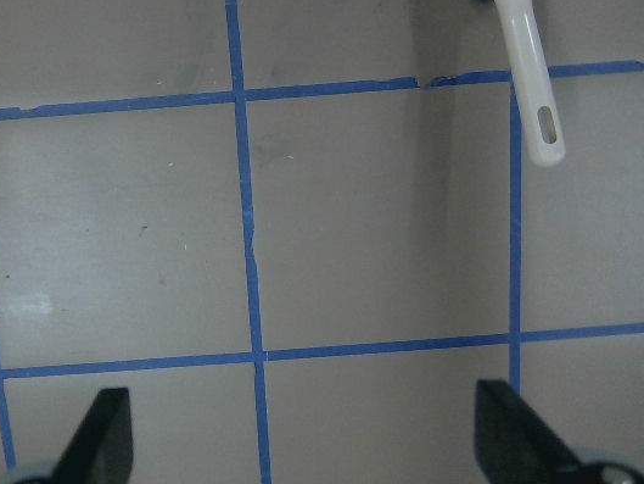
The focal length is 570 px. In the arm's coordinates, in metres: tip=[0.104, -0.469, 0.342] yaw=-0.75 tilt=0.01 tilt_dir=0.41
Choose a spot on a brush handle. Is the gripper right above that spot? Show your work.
Brush handle: at (542, 131)
Spot straight below the gripper: (272, 222)
Error right in the image ≈ 0.195 m
Error up in the image ≈ 0.075 m
Image right, in the arm's axes = (cos(yaw), sin(yaw)) = (cos(-0.75), sin(-0.75)) = (0.732, -0.682)
Image up, in the arm's axes = (-sin(yaw), cos(yaw)) = (0.682, 0.732)
Move = error right × image right + error up × image up = 0.195 × (0.732, -0.682) + 0.075 × (0.682, 0.732) = (0.194, -0.078) m
Goal = tip + move = (0.104, -0.469) + (0.194, -0.078) = (0.298, -0.547) m
Distance to move = √(0.194² + (-0.078)²) = 0.209 m
Lined up (within 0.02 m)? 0.209 ≥ 0.02, so no
